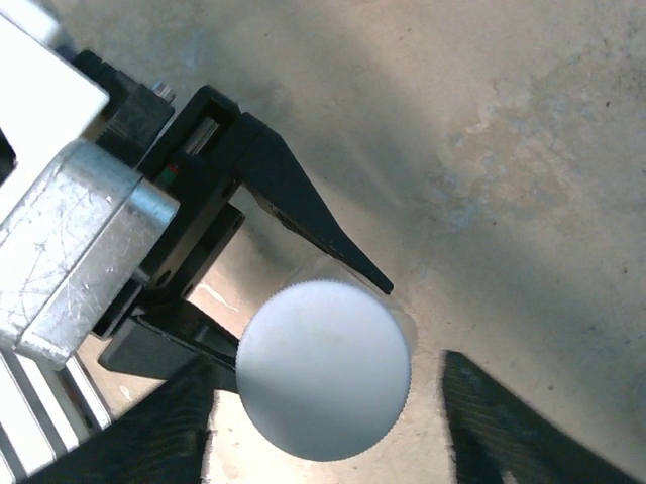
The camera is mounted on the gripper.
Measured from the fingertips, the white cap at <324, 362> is 0.7 cm away.
